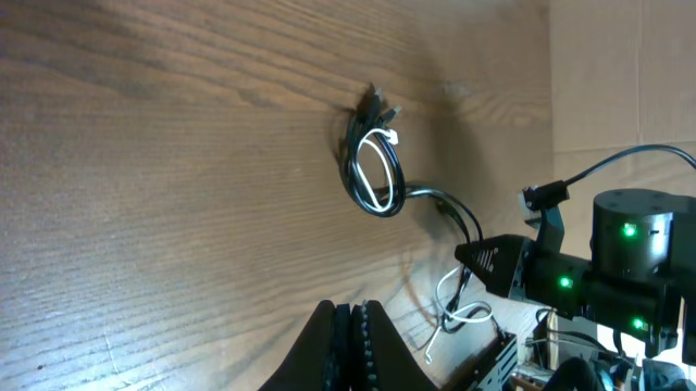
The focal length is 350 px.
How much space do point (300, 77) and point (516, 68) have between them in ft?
1.873

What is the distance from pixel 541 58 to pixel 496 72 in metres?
0.294

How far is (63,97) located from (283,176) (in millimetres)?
152

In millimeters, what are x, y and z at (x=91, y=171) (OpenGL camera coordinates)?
(-149, 14, -202)

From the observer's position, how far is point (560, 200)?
0.375m

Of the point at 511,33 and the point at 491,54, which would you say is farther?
the point at 511,33

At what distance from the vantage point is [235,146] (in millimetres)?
267

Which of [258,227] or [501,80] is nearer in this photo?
[258,227]

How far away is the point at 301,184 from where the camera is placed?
1.027 ft

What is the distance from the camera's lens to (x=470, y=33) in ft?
1.837

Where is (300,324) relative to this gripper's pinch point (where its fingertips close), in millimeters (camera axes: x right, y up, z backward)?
(-44, -80, -218)

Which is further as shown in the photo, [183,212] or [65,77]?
[183,212]

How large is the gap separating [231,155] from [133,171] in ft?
0.220

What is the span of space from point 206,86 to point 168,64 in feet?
0.089

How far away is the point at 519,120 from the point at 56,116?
2.437ft

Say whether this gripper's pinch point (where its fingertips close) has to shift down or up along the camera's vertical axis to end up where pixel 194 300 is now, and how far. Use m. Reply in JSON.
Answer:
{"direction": "down", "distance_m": 0.039}

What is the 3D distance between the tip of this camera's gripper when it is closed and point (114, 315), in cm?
18.6

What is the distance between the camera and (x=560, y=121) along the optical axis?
86.1cm

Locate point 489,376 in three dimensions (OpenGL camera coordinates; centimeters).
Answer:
(21.7, -28.3, -54.9)

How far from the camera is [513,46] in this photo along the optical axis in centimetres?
70.5

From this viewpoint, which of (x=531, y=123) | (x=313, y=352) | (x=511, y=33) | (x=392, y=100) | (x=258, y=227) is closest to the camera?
(x=313, y=352)

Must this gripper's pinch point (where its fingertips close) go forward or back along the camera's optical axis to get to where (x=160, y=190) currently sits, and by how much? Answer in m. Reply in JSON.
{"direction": "forward", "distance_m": 0.133}

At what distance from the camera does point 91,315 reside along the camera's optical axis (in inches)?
7.96

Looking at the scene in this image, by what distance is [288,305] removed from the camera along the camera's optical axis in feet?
0.998

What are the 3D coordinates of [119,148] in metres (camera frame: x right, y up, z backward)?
(-0.140, 0.029, -0.211)

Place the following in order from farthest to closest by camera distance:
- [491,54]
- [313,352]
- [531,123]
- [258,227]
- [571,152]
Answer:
1. [571,152]
2. [531,123]
3. [491,54]
4. [258,227]
5. [313,352]

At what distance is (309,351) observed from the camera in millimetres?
65
